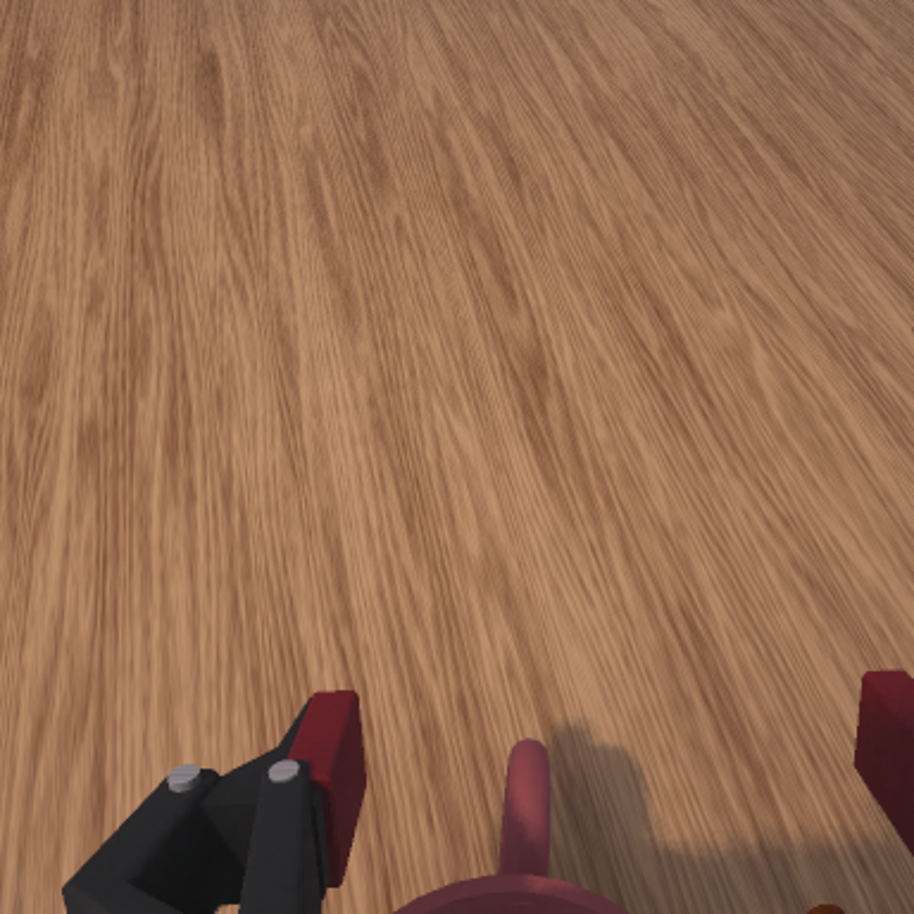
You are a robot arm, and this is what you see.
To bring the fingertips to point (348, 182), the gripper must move 10 centimetres to the left, 12 centimetres up and 32 centimetres forward.
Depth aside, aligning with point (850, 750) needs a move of 9 centimetres to the right and 7 centimetres down.
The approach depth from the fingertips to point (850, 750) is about 9 centimetres.
